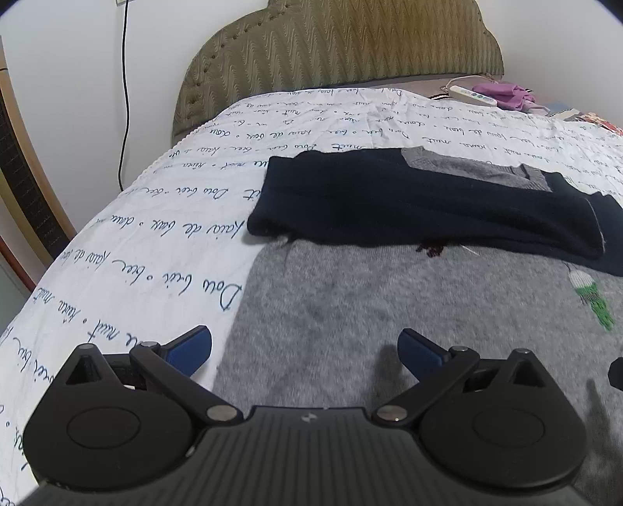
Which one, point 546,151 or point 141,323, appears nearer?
point 141,323

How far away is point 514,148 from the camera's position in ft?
1.195

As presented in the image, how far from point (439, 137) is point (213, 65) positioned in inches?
26.71

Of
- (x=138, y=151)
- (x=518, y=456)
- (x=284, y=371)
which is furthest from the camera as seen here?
(x=138, y=151)

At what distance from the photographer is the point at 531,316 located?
6.15 inches

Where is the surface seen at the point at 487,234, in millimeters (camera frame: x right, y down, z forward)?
(149, -22, 209)

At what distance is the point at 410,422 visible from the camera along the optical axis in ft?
0.192

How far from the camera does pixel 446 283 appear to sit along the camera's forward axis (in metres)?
0.189

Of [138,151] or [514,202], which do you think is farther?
[138,151]

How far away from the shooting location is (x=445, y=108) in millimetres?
510

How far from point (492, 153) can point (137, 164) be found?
0.904 m

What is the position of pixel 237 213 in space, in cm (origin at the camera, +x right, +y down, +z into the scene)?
(-7.0, -4.8, 28.2)

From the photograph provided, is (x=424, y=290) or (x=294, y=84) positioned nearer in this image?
(x=424, y=290)

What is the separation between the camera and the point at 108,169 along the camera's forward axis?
0.694 m

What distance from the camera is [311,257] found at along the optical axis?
0.217 meters

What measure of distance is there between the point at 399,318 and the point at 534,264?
0.139 meters

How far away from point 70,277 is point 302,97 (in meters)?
0.598

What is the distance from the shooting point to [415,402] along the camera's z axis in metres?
0.065

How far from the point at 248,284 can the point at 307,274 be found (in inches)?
1.67

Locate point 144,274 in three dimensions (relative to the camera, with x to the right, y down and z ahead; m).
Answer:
(-0.146, 0.012, 0.232)

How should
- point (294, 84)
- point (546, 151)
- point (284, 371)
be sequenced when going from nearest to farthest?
point (284, 371) < point (546, 151) < point (294, 84)

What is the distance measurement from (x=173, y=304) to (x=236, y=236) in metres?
0.084

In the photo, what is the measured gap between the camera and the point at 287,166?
311 mm
